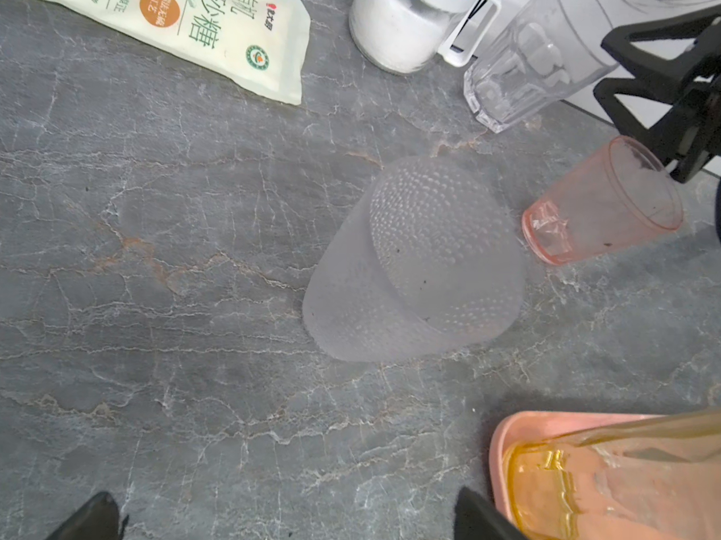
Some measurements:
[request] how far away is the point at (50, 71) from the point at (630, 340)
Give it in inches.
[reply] 18.9 inches
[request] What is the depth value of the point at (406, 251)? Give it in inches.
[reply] 6.0 inches
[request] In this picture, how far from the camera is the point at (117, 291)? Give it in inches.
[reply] 7.0 inches
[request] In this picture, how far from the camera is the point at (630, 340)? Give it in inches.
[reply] 15.0 inches
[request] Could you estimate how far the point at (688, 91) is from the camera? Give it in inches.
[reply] 12.5 inches
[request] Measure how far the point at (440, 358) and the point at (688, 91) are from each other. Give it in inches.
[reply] 9.6 inches
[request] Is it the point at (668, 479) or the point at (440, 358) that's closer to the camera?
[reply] The point at (668, 479)
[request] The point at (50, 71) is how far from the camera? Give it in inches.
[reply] 7.9 inches
